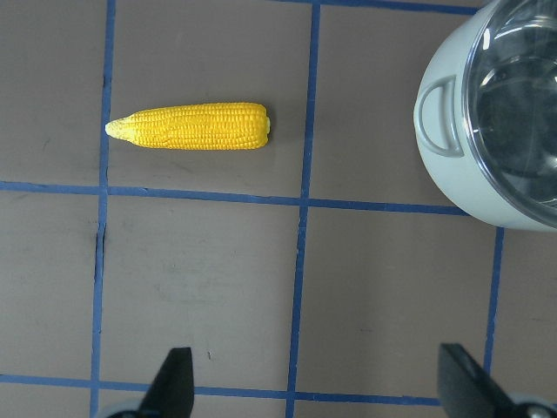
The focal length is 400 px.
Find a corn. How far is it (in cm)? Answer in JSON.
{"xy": [191, 127], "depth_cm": 43.3}
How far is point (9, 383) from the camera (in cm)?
48.8
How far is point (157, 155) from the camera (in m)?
0.48
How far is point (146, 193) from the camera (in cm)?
48.0
